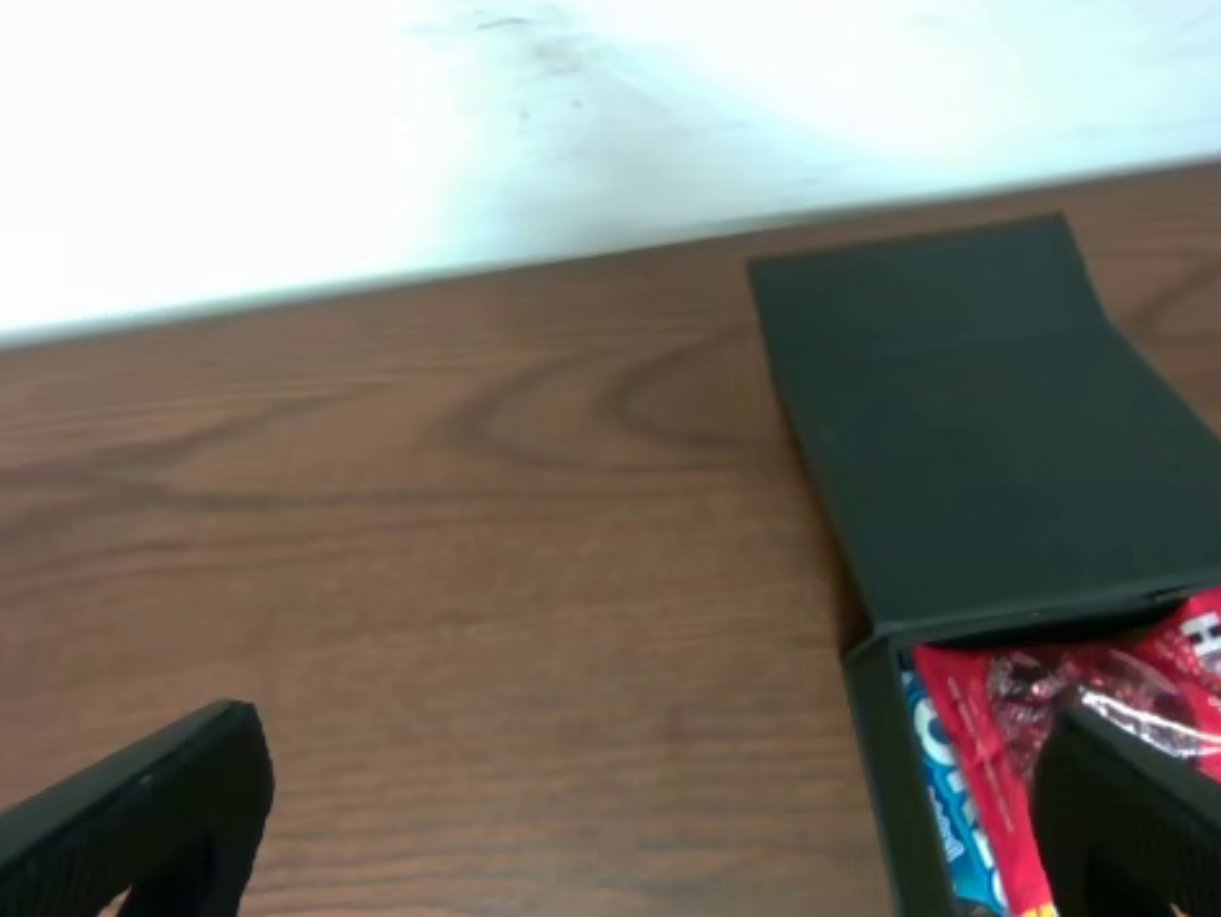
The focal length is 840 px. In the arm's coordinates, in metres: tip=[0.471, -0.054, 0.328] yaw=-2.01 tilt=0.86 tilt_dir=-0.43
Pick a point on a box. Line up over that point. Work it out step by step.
Box: pixel (1036, 493)
Where the gripper would land: (651, 794)
Offset right in the image ≈ 0.182 m
Offset up in the image ≈ 0.132 m
Image right, in the arm's axes = (cos(yaw), sin(yaw)) = (cos(-2.01), sin(-2.01)) = (-0.425, -0.905)
Image up, in the arm's axes = (-sin(yaw), cos(yaw)) = (0.905, -0.425)
Move = offset right × image right + offset up × image up = 0.182 × (-0.425, -0.905) + 0.132 × (0.905, -0.425) = (0.042, -0.221) m
New position = tip + move = (0.471, -0.054) + (0.042, -0.221) = (0.513, -0.275) m
Distance to move = √(0.042² + (-0.221)²) = 0.225 m
Lined up before the move (within 0.02 m)? 0.225 ≥ 0.02, so no
